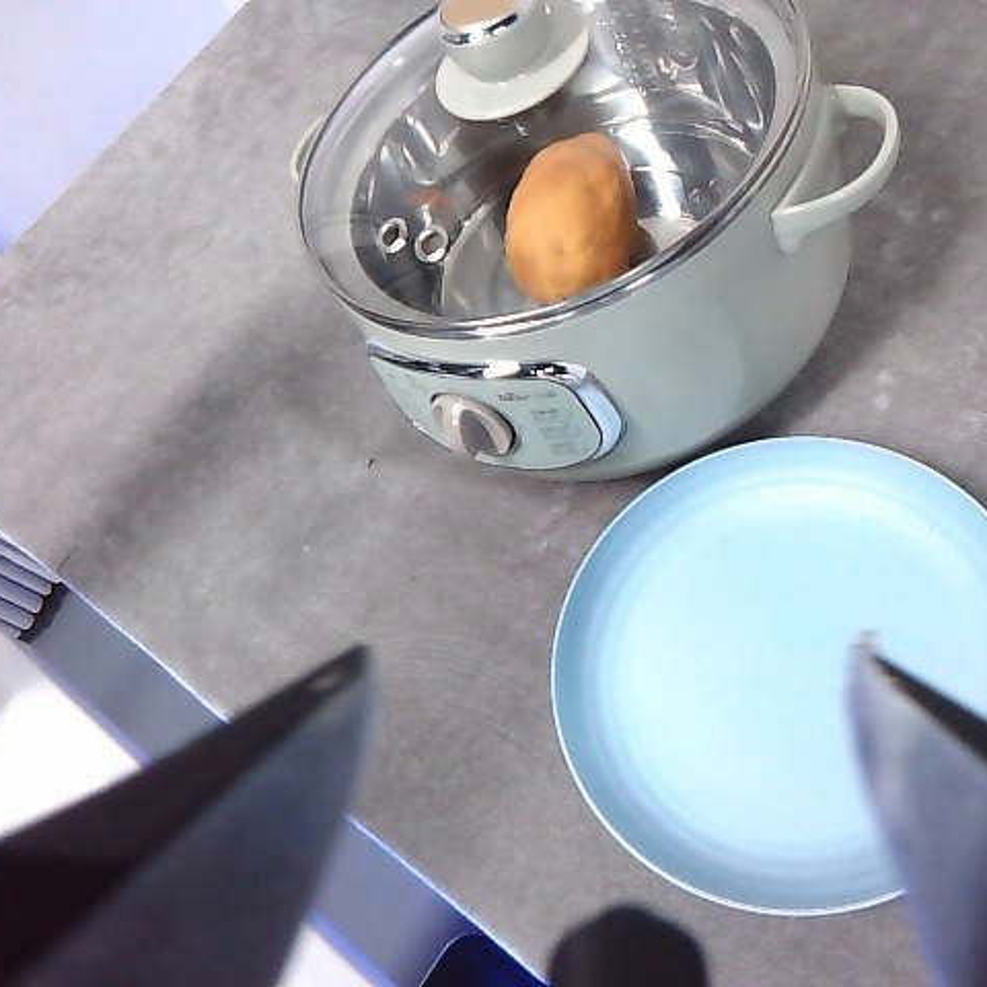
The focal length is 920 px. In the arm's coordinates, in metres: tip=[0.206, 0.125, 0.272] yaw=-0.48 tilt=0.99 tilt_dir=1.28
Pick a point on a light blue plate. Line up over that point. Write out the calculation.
Light blue plate: pixel (802, 671)
Going straight down, the gripper lands at: (799, 945)
Offset right in the picture: about 0.014 m
Offset up in the picture: about 0.102 m
Picture right, in the arm's axes = (cos(yaw), sin(yaw)) = (cos(-0.48), sin(-0.48)) = (0.887, -0.462)
Picture up, in the arm's axes = (-sin(yaw), cos(yaw)) = (0.462, 0.887)
Move = offset right * picture right + offset up * picture up = 0.014 * (0.887, -0.462) + 0.102 * (0.462, 0.887) = (0.060, 0.084) m
Goal = tip + move = (0.206, 0.125) + (0.060, 0.084) = (0.266, 0.209) m
Length of the move = sqrt(0.060^2 + 0.084^2) = 0.103 m
Already lined up (within 0.02 m)? 0.103 >= 0.02, so no
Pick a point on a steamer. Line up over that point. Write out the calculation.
Steamer: pixel (638, 330)
Going straight down, the gripper lands at: (799, 945)
Offset right in the picture: about -0.027 m
Offset up in the picture: about 0.204 m
Picture right, in the arm's axes = (cos(yaw), sin(yaw)) = (cos(-0.48), sin(-0.48)) = (0.887, -0.462)
Picture up, in the arm's axes = (-sin(yaw), cos(yaw)) = (0.462, 0.887)
Move = offset right * picture right + offset up * picture up = -0.027 * (0.887, -0.462) + 0.204 * (0.462, 0.887) = (0.070, 0.193) m
Goal = tip + move = (0.206, 0.125) + (0.070, 0.193) = (0.276, 0.318) m
Length of the move = sqrt(0.070^2 + 0.193^2) = 0.205 m
Already lined up (within 0.02 m)? 0.205 >= 0.02, so no
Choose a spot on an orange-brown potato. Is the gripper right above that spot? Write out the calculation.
Orange-brown potato: pixel (572, 218)
Going straight down, the gripper lands at: (799, 945)
Offset right in the picture: about -0.060 m
Offset up in the picture: about 0.291 m
Picture right, in the arm's axes = (cos(yaw), sin(yaw)) = (cos(-0.48), sin(-0.48)) = (0.887, -0.462)
Picture up, in the arm's axes = (-sin(yaw), cos(yaw)) = (0.462, 0.887)
Move = offset right * picture right + offset up * picture up = -0.060 * (0.887, -0.462) + 0.291 * (0.462, 0.887) = (0.081, 0.286) m
Goal = tip + move = (0.206, 0.125) + (0.081, 0.286) = (0.287, 0.411) m
Length of the move = sqrt(0.081^2 + 0.286^2) = 0.297 m
Lined up (within 0.02 m)? 0.297 >= 0.02, so no
